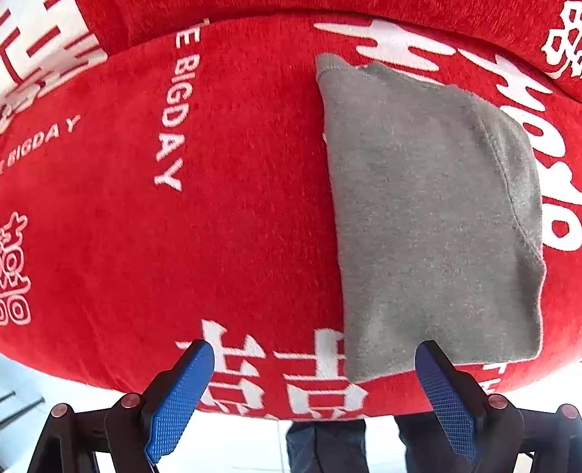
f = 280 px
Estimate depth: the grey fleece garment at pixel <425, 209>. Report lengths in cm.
19 centimeters.

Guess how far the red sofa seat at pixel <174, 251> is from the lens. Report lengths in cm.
25 centimeters.

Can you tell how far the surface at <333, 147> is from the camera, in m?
0.21 meters.

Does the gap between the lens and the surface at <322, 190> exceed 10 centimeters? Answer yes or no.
Yes.

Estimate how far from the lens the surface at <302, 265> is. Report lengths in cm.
24 centimeters.

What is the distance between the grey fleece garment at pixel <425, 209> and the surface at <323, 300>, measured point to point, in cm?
11 centimeters.

